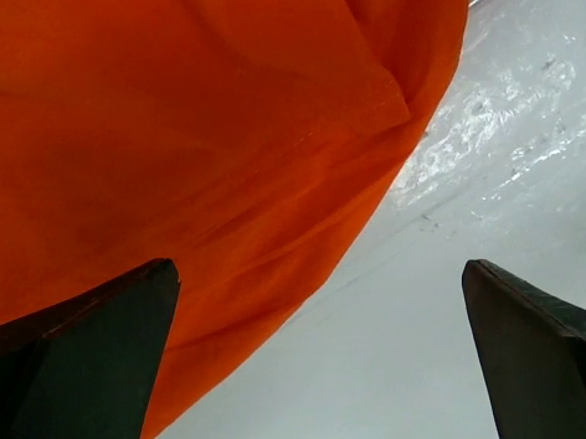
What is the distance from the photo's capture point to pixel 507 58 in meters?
0.221

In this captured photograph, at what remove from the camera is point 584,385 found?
75 millimetres

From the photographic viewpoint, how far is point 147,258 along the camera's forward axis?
0.723 feet

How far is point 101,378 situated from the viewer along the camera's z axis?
0.108m

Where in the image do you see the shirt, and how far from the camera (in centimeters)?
(186,97), 17.9 centimeters

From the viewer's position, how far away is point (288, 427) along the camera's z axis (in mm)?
354

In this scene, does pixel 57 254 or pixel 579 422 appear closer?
pixel 579 422

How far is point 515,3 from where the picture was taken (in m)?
0.205

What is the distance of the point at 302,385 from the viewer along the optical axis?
0.327m

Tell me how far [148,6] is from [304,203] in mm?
106

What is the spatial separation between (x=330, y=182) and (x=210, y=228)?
0.190ft

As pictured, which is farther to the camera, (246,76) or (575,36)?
(575,36)

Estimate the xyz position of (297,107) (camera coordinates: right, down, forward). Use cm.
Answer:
(0.2, -4.6, 19.7)

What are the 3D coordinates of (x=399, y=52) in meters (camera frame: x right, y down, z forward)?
(0.043, -0.067, 0.192)

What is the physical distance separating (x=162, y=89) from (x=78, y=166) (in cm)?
4.5

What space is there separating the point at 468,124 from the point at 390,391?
22.4 centimetres

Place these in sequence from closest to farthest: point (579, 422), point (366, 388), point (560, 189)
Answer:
point (579, 422) → point (560, 189) → point (366, 388)

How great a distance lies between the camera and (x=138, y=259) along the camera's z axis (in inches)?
8.66
